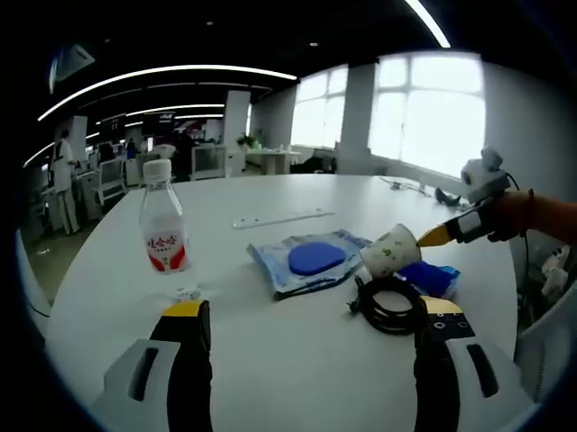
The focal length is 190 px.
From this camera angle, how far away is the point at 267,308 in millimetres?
222

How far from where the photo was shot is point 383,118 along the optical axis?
7.995ft

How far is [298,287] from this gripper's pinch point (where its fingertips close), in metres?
0.134

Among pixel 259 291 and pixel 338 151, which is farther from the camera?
pixel 338 151

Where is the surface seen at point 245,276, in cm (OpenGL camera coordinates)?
(-9.3, -8.6, -27.3)

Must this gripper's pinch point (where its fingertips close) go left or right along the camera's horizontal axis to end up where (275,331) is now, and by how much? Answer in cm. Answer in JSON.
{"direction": "left", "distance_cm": 3.3}

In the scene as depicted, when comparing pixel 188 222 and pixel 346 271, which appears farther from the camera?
pixel 188 222

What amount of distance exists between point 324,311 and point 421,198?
101.0 centimetres

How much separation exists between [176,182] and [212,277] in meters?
2.276

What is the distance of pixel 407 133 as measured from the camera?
218.9 centimetres

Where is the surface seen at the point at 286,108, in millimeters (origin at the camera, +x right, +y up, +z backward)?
(-550, 3001, -4477)

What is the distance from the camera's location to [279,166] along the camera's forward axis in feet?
11.711

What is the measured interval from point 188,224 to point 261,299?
11.83 inches

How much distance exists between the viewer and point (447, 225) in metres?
0.205

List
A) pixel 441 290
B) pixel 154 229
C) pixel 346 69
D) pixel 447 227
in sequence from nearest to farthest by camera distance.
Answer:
pixel 154 229 < pixel 447 227 < pixel 441 290 < pixel 346 69

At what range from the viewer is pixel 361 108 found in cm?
271.0

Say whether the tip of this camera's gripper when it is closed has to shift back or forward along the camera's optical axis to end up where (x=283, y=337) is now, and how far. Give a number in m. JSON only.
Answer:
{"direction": "forward", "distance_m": 0.058}

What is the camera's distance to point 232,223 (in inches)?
17.25

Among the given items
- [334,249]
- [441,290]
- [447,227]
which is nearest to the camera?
[447,227]

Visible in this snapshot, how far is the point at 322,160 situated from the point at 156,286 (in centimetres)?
272.6

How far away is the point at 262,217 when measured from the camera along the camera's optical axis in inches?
19.36

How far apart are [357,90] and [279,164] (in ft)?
6.659

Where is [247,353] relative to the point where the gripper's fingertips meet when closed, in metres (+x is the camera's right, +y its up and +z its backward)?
(-0.059, -0.087, -0.032)

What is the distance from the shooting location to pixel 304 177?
3.496 feet

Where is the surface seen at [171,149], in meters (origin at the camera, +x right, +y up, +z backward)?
(-1.634, 0.857, -1.776)

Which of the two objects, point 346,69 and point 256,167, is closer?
point 346,69

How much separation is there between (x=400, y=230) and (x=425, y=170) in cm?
236.6
